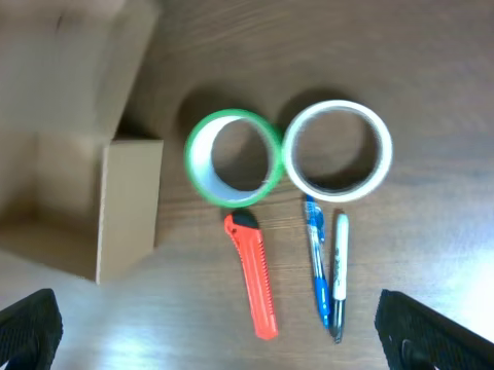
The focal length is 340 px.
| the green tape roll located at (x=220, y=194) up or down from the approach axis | Down. |
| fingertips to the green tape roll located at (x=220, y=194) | 23 centimeters. |
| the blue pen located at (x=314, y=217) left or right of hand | Right. |
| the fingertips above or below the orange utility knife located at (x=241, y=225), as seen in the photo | Below. |
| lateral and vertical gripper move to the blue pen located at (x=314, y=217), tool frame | 9 centimeters to the right, then 10 centimeters down. |
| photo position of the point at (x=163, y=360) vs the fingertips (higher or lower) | Lower. |
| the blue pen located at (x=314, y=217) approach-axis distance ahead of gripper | 22 centimeters. |
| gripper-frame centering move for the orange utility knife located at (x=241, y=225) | 2 centimeters to the right, then 11 centimeters down. |
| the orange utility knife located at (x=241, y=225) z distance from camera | 35 centimeters. |
